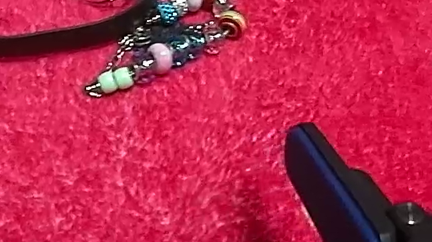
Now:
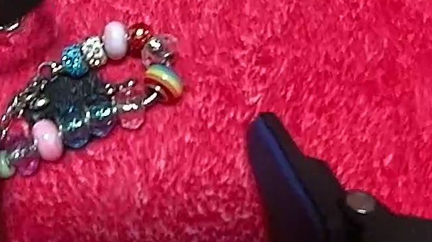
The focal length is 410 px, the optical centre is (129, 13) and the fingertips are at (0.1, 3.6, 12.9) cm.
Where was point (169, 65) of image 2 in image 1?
[235, 11]
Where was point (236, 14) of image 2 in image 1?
out of view
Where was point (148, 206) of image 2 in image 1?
[235, 100]
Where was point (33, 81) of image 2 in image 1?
[134, 24]
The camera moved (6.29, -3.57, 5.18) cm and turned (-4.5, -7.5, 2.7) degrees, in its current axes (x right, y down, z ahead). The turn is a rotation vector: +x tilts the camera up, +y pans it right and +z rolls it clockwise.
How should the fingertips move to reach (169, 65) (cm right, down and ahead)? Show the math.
Match in image 1: (235, 11)
Lens distortion: small
Corrected for the turn = (235, 11) rotated by (4.5, 7.5, -2.7) degrees = (294, -29)
Shift in x = 294 - 169 = 125 px
Pixels from centre = 294 - 129 = 165 px
Depth = (focal length * move right - pixels from centre * move ahead) / shift = (410 * 6.29 - 165 * 5.18) / 125 = (2578.9 - 854.7) / 125 = 1724.2 / 125 = 13.8 cm
Right of the camera = (x - centre x) * depth / focal length = (169 - 129) * 13.8 / 410 = 1.3 cm
Down from the camera = (y - centre y) * depth / focal length = (65 - 13) * 13.8 / 410 = 1.8 cm
From the fingertips = (right, down, depth) - fingertips = (1.3, 1.8, 13.8) - (0.1, 3.6, 12.9) = (1.2, -1.8, 0.9) cm
Between the fingers? maybe
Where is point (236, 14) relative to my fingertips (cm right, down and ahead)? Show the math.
Match in image 1: out of view, so can't triangulate
Depth ≈ 14.6 cm
Right of the camera = (x - centre x) * depth / focal length = (236 - 129) * 14.6 / 410 = 3.8 cm
Down from the camera = (y - centre y) * depth / focal length = (14 - 13) * 14.6 / 410 = 0.0 cm
From the fingertips = (right, down, depth) - fingertips = (3.8, 0.0, 14.6) - (0.1, 3.6, 12.9) = (3.7, -3.6, 1.7) cm
Between the fingers? no
